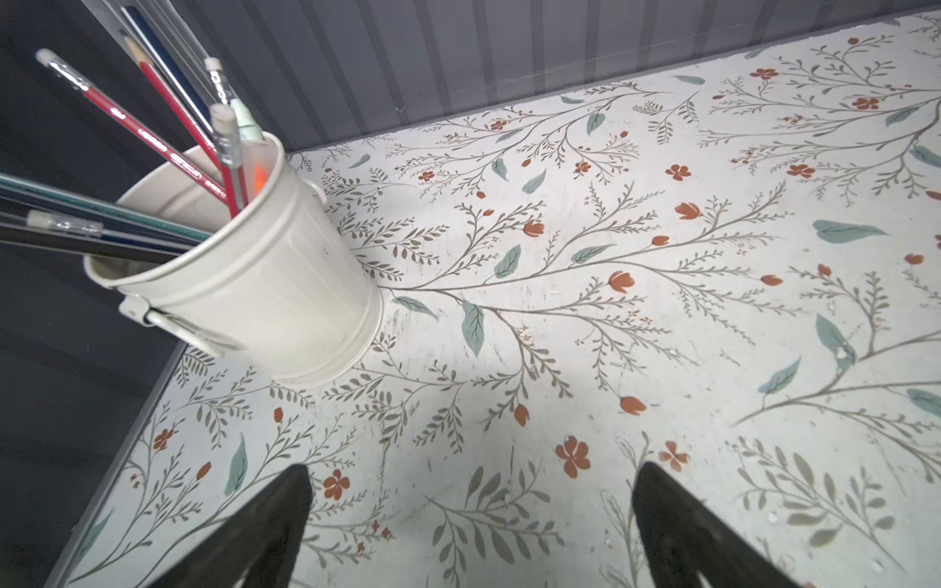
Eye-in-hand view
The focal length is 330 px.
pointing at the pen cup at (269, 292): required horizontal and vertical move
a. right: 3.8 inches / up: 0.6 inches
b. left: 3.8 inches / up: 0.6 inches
b
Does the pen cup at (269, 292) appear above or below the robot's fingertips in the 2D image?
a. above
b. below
a
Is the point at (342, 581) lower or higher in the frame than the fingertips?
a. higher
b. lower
b
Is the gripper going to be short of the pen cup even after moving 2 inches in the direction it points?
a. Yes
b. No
a
